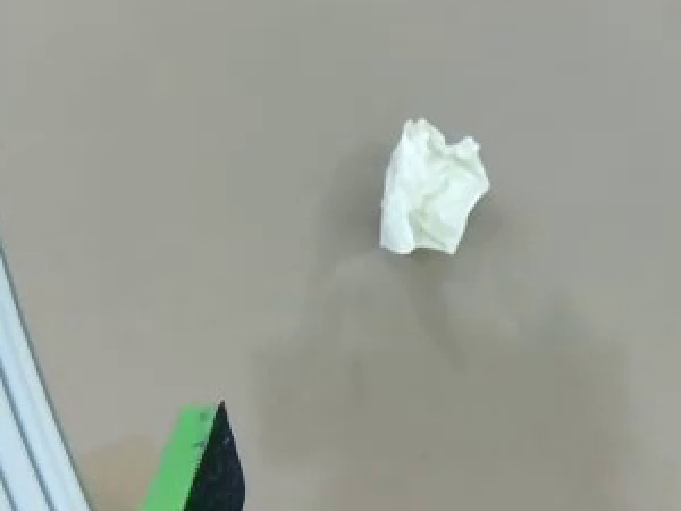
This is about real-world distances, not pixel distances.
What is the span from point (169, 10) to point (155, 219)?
0.103 meters

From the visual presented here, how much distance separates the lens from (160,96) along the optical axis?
1.278ft

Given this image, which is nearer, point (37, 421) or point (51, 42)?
point (51, 42)

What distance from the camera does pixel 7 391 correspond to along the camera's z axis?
535mm

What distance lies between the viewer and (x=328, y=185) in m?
0.377

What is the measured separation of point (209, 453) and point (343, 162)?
0.854 feet

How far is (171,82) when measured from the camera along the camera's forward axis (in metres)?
0.390

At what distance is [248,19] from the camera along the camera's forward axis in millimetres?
388

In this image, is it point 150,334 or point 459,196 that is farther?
point 150,334

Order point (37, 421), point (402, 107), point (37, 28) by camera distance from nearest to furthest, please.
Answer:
point (402, 107) < point (37, 28) < point (37, 421)

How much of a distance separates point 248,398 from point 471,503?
0.111 m

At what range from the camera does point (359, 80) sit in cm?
37.9

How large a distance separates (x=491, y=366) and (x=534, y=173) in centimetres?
9.0

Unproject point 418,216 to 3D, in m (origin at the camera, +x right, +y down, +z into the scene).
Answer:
(0.034, -0.017, 0.355)

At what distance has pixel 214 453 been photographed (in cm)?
13.1

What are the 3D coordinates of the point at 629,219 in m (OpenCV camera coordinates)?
(0.132, -0.016, 0.360)

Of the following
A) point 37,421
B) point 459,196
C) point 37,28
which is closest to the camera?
point 459,196

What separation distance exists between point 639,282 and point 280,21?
0.687 ft

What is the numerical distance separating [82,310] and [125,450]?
0.069 meters

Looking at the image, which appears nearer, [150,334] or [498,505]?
[498,505]

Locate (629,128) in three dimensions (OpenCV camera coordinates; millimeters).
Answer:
(134, -59, 363)

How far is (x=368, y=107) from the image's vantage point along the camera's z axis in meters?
0.378

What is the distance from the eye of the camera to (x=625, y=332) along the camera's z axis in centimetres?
35.6
